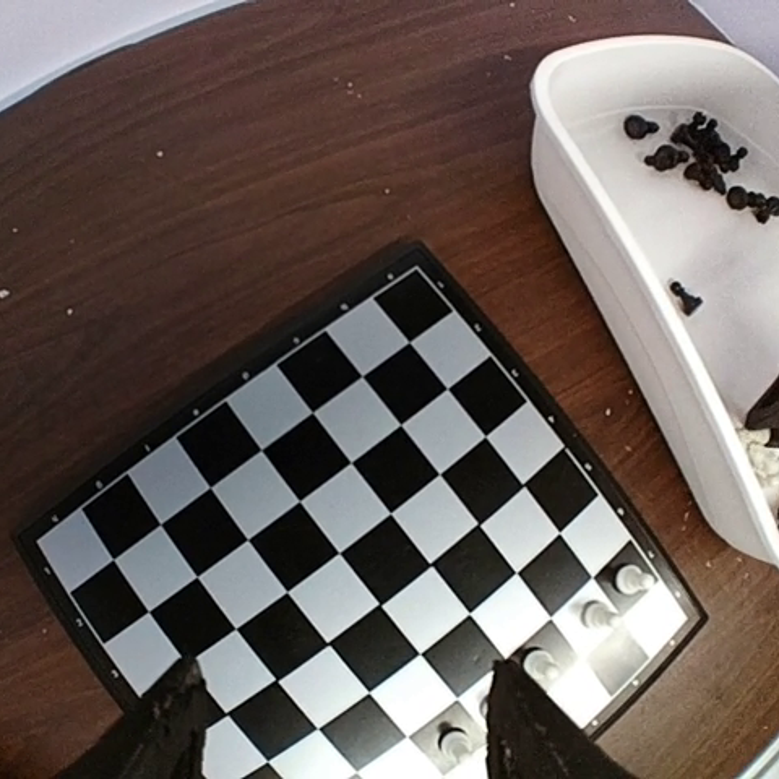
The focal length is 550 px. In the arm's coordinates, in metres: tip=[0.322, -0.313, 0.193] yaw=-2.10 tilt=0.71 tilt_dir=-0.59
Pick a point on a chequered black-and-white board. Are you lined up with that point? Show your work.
Chequered black-and-white board: pixel (377, 518)
Spot straight below the gripper: (331, 611)
Gap right in the picture ≈ 0.022 m
Gap up in the picture ≈ 0.045 m
Picture right, in the arm's axes = (cos(yaw), sin(yaw)) = (cos(-2.10), sin(-2.10)) = (-0.505, -0.863)
Picture up, in the arm's axes = (-sin(yaw), cos(yaw)) = (0.863, -0.505)
Move = gap right × picture right + gap up × picture up = 0.022 × (-0.505, -0.863) + 0.045 × (0.863, -0.505) = (0.028, -0.042) m
Goal = tip + move = (0.322, -0.313) + (0.028, -0.042) = (0.350, -0.355) m
Length of the move = √(0.028² + (-0.042)²) = 0.050 m
Lined up (within 0.02 m)? 0.050 ≥ 0.02, so no
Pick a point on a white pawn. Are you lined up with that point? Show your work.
White pawn: pixel (632, 580)
Spot straight below the gripper: (331, 611)
Gap right in the picture ≈ 0.160 m
Gap up in the picture ≈ 0.007 m
Picture right, in the arm's axes = (cos(yaw), sin(yaw)) = (cos(-2.10), sin(-2.10)) = (-0.505, -0.863)
Picture up, in the arm's axes = (-sin(yaw), cos(yaw)) = (0.863, -0.505)
Move = gap right × picture right + gap up × picture up = 0.160 × (-0.505, -0.863) + 0.007 × (0.863, -0.505) = (-0.075, -0.142) m
Goal = tip + move = (0.322, -0.313) + (-0.075, -0.142) = (0.247, -0.455) m
Length of the move = √((-0.075)² + (-0.142)²) = 0.161 m
Lined up (within 0.02 m)? 0.161 ≥ 0.02, so no
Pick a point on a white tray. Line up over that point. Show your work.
White tray: pixel (723, 356)
Spot straight below the gripper: (331, 611)
Gap right in the picture ≈ 0.262 m
Gap up in the picture ≈ 0.144 m
Picture right, in the arm's axes = (cos(yaw), sin(yaw)) = (cos(-2.10), sin(-2.10)) = (-0.505, -0.863)
Picture up, in the arm's axes = (-sin(yaw), cos(yaw)) = (0.863, -0.505)
Move = gap right × picture right + gap up × picture up = 0.262 × (-0.505, -0.863) + 0.144 × (0.863, -0.505) = (-0.008, -0.299) m
Goal = tip + move = (0.322, -0.313) + (-0.008, -0.299) = (0.314, -0.612) m
Length of the move = √((-0.008)² + (-0.299)²) = 0.299 m
Already lined up (within 0.02 m)? 0.299 ≥ 0.02, so no
